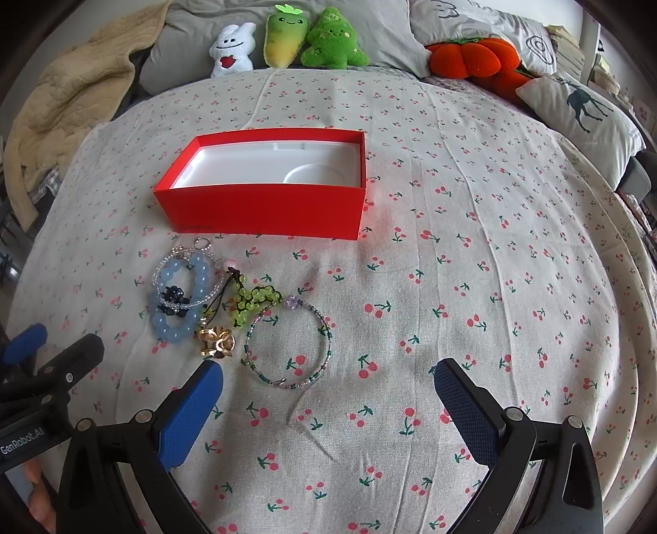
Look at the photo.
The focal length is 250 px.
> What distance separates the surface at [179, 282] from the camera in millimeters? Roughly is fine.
186 mm
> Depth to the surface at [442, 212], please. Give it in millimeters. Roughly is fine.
224 mm
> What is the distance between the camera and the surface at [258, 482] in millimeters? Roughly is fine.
106 mm
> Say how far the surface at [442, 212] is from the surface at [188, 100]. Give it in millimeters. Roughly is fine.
486 mm
